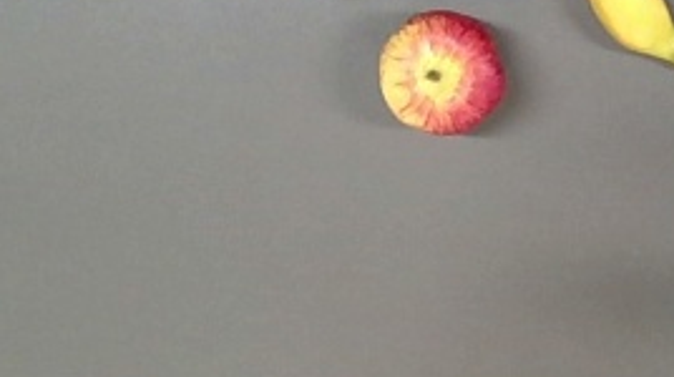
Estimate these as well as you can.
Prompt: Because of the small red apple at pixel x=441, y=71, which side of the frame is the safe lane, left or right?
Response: left

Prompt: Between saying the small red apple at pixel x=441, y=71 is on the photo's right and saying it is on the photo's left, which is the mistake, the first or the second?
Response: the second

